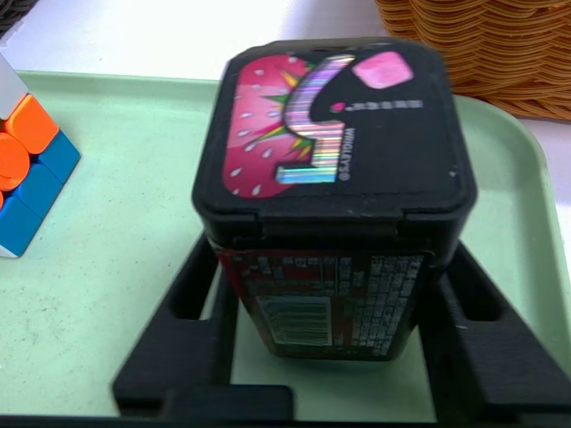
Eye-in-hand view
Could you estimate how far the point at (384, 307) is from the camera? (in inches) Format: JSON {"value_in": 3}
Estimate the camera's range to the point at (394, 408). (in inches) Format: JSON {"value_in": 4}
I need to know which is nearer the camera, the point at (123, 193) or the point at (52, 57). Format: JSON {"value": "point at (123, 193)"}
